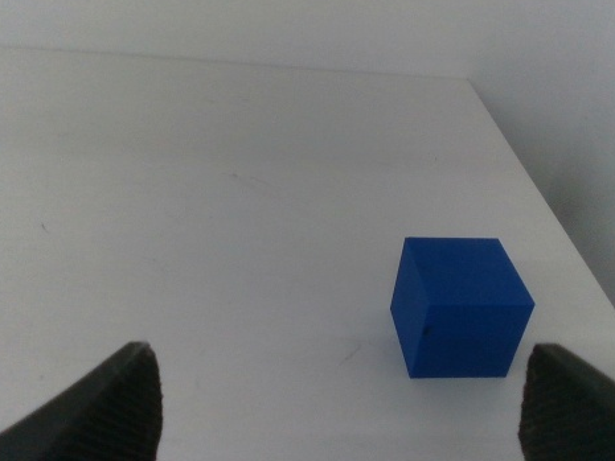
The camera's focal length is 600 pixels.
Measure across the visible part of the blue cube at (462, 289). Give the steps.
Actual size ≈ 7.0 cm
Edge pixels: (462, 238), (462, 377)
Apparent size = 377 − 238 = 139 px
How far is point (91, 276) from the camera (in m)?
0.340
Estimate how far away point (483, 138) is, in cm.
53.9
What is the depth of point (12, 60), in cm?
56.5
